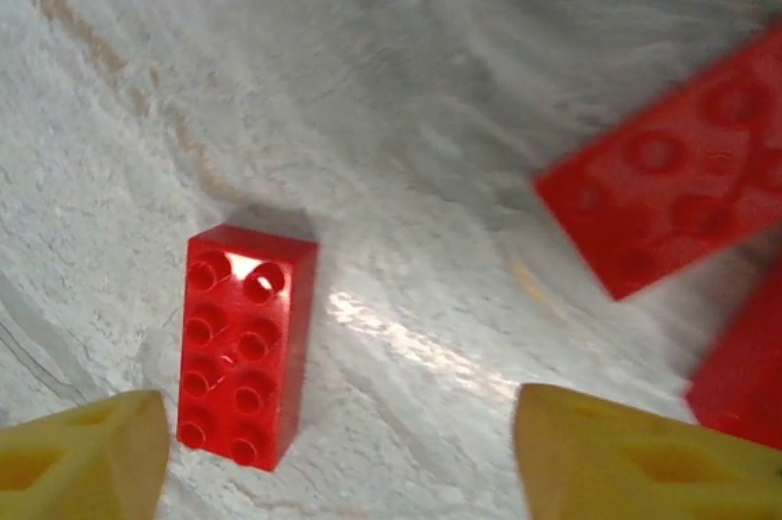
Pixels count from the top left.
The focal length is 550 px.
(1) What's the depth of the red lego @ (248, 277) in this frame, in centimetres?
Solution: Approx. 14.4 centimetres
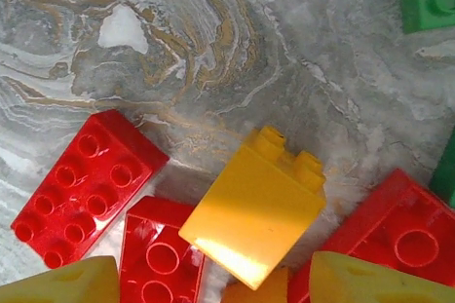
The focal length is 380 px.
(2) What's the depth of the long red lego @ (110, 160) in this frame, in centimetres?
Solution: Approx. 14.1 centimetres
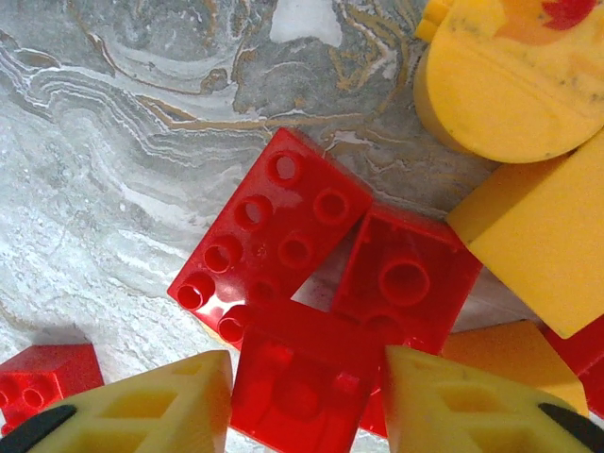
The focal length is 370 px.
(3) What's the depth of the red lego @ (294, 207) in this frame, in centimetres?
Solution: Approx. 10.1 centimetres
